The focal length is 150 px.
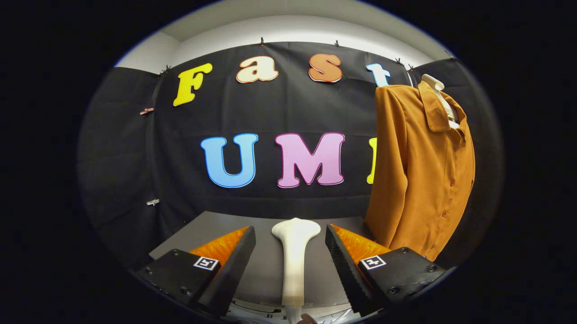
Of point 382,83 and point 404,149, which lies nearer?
point 404,149

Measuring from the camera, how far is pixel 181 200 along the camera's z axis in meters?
0.78

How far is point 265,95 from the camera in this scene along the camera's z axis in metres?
0.70

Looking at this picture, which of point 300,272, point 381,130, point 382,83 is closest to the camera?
point 300,272

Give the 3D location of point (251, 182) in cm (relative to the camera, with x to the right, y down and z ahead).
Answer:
(-22.0, 9.5, 79.3)

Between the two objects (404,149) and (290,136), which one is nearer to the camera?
(404,149)

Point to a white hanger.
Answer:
[435,86]

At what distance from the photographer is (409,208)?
21.1 cm

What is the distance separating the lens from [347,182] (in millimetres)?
800

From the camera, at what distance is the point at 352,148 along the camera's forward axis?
0.77m

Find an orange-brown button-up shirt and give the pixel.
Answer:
(423, 180)

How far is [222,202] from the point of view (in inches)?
31.72

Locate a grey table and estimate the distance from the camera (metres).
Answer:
[216, 233], 0.327 metres

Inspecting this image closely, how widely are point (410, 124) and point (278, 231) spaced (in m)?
0.39

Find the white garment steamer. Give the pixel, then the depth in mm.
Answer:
[295,256], 228 mm

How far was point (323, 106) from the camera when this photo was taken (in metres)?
0.73

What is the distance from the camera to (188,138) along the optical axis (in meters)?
0.71

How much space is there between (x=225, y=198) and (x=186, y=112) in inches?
26.11

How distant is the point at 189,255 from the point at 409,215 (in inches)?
13.58

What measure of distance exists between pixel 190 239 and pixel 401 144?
0.54m

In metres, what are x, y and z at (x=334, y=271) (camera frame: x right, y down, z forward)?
(0.081, 0.223, 0.200)
